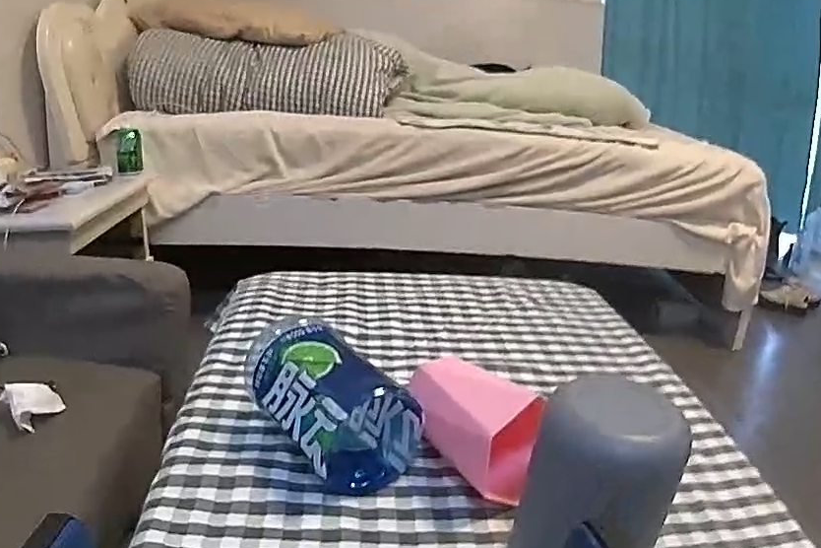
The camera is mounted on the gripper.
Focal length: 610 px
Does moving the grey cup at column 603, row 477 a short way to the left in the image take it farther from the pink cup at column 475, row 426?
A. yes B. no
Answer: B
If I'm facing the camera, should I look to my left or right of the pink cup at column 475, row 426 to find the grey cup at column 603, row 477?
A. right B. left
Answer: B
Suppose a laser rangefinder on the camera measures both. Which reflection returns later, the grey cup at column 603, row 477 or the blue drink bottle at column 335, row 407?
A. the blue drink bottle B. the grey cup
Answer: A
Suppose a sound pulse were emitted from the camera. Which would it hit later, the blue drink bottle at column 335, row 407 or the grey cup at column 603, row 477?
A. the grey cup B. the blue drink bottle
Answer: B
